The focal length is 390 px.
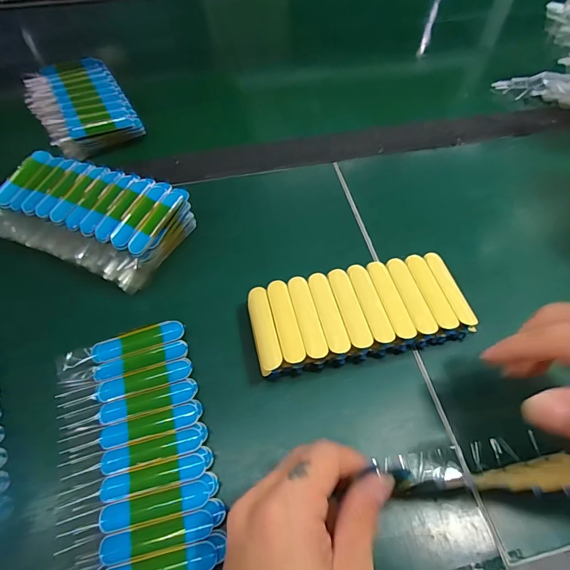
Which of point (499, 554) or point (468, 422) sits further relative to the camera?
point (468, 422)

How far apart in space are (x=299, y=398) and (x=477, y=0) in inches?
64.47

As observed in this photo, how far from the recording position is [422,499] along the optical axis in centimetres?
23.7

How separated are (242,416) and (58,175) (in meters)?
0.263

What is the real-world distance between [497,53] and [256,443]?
1.692 metres

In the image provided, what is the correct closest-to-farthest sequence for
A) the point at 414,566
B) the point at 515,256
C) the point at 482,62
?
1. the point at 414,566
2. the point at 515,256
3. the point at 482,62

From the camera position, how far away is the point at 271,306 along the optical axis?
0.277 meters

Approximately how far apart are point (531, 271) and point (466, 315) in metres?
0.108

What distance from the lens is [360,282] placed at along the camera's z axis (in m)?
0.287

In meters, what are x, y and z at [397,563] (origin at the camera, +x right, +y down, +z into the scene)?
(0.063, 0.157, 0.220)

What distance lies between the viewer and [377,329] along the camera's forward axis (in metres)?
0.265

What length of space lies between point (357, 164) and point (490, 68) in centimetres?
144.2

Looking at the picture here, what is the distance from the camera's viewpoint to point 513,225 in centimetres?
36.2

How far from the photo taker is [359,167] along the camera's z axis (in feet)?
1.302

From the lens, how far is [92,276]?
12.14 inches

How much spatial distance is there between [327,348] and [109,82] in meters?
0.409

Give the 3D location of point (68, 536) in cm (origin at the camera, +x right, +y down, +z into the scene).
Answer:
(-12.4, 14.5, 22.5)

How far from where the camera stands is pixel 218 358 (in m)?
0.286

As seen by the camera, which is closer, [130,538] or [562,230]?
[130,538]

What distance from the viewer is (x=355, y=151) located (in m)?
0.407

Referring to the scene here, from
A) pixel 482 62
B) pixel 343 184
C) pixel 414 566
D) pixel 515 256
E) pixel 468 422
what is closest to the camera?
pixel 414 566

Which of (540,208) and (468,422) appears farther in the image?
(540,208)

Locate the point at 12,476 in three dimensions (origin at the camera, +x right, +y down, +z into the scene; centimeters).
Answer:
(-17.2, 12.1, 24.7)
